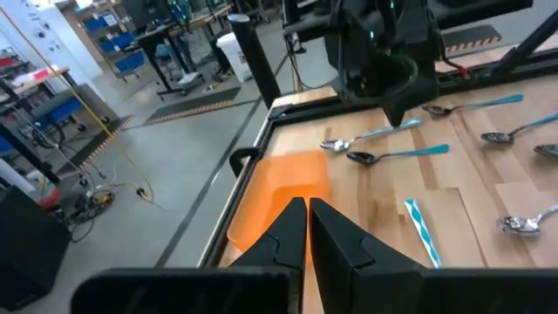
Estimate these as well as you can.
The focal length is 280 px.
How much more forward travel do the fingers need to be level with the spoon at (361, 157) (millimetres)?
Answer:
395 millimetres in the pointing direction.
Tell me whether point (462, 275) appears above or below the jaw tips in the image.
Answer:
Point (462, 275) appears below the jaw tips in the image.
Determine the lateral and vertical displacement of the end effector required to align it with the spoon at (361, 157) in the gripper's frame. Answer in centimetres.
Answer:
You'd move 13.5 centimetres to the right and 11.8 centimetres down.
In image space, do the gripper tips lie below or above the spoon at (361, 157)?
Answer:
The gripper tips appear below the spoon at (361, 157) in the picture.
